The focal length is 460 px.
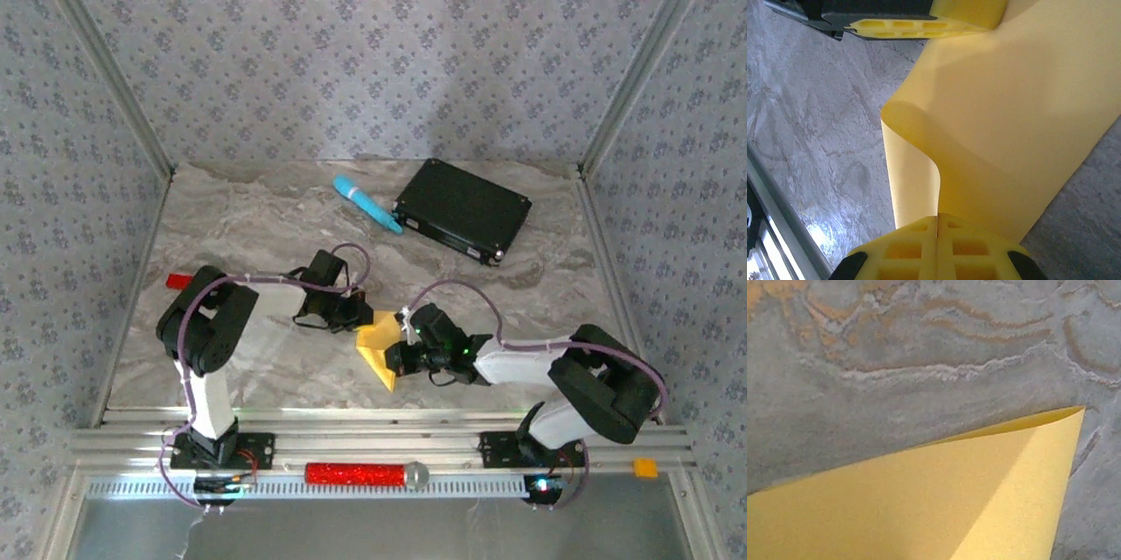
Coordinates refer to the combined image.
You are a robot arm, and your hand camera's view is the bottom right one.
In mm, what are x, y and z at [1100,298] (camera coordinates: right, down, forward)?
(42, -31, 121)

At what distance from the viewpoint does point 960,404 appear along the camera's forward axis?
0.088 m

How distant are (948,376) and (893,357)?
1.5cm

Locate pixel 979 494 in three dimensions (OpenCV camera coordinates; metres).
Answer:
(0.010, 0.016, 0.100)

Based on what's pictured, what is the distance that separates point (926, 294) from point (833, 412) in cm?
2.4

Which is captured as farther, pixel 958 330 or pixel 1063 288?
pixel 1063 288

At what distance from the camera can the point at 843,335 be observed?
0.205 feet

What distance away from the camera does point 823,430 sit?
0.064m

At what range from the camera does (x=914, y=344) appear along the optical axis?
74mm

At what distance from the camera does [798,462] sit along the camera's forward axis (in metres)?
0.063

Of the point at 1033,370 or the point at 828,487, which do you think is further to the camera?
the point at 1033,370

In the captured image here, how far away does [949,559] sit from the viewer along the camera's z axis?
0.098 metres

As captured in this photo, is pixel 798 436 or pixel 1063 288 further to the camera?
pixel 1063 288

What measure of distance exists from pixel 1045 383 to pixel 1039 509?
3.6cm

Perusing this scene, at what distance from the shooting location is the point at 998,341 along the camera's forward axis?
0.301ft

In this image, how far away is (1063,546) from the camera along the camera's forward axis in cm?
15.4

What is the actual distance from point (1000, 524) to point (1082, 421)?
0.044 meters
